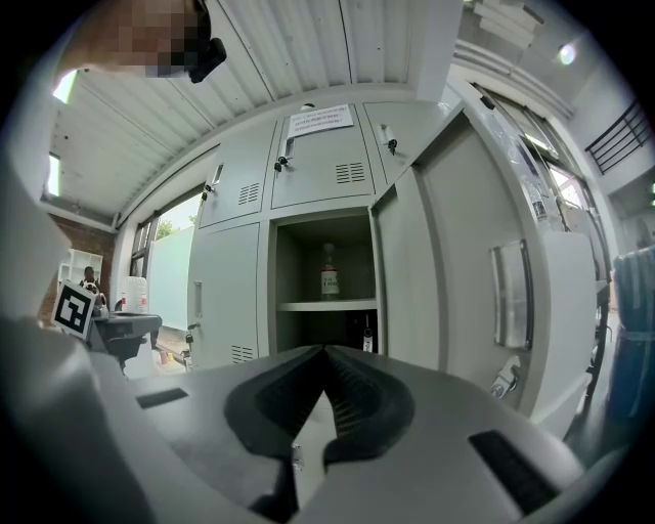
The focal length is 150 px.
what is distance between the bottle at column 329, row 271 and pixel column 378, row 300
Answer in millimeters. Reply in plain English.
Best guess: 254mm.

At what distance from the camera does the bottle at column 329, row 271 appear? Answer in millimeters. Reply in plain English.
The depth is 521mm.

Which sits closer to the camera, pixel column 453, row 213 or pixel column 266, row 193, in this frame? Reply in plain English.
Pixel column 453, row 213 is nearer the lens.

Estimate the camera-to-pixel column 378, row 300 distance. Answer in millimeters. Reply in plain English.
289mm or so.

